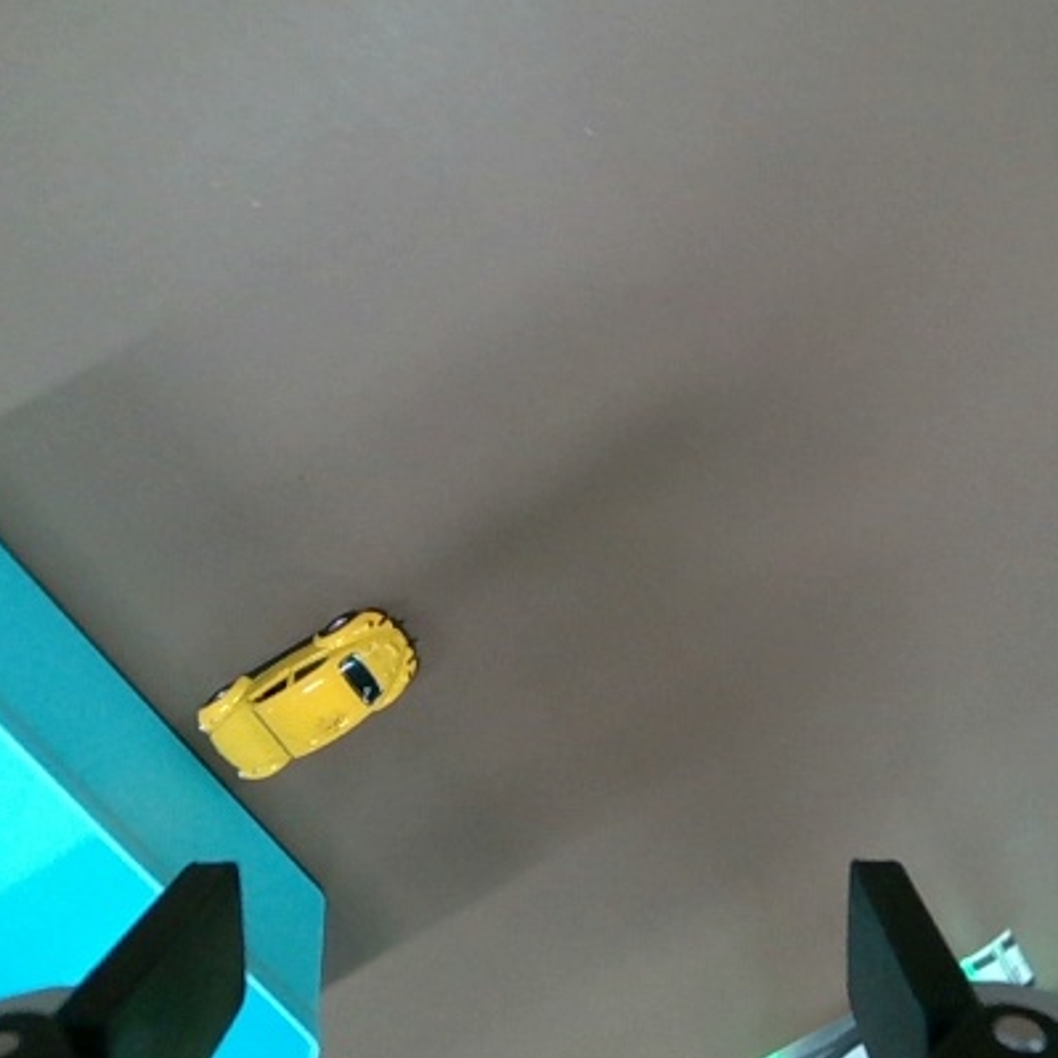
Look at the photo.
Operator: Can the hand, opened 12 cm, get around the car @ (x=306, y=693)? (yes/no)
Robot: yes
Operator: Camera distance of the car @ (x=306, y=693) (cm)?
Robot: 47.0
